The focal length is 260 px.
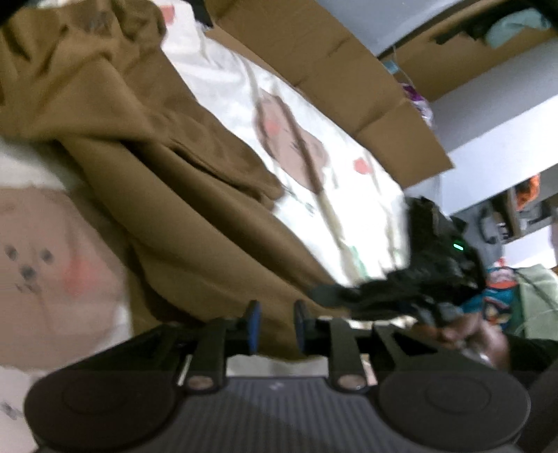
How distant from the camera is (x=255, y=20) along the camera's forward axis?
0.465 m

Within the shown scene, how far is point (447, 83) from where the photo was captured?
0.627m

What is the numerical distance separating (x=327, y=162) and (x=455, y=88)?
668 millimetres

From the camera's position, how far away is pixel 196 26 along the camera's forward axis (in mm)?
378

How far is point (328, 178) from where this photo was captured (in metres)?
0.469

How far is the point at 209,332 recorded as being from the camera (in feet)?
0.284

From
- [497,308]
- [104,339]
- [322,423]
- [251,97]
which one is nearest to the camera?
[322,423]

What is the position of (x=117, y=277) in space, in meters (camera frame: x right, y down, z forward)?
(-0.148, 0.035, 0.201)

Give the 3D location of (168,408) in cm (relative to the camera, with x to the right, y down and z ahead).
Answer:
(-2.5, 3.7, 4.4)

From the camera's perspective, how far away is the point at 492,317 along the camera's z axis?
537 mm

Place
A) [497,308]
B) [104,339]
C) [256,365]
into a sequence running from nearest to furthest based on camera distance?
[104,339]
[256,365]
[497,308]

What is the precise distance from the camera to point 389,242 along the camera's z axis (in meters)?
0.532

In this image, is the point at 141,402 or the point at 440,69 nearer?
the point at 141,402

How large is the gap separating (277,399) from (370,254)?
17.58 inches

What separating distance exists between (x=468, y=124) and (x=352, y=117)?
368mm

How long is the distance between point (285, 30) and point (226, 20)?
0.523 feet

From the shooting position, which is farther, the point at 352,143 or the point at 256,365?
the point at 352,143

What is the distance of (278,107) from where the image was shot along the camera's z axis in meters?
0.448

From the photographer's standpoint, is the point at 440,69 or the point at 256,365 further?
the point at 440,69

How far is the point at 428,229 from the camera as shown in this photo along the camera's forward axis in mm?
581

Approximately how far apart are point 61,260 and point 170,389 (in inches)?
8.17

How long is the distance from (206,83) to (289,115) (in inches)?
6.85

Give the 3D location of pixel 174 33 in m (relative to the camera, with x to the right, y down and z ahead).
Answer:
(-0.187, -0.365, 0.323)
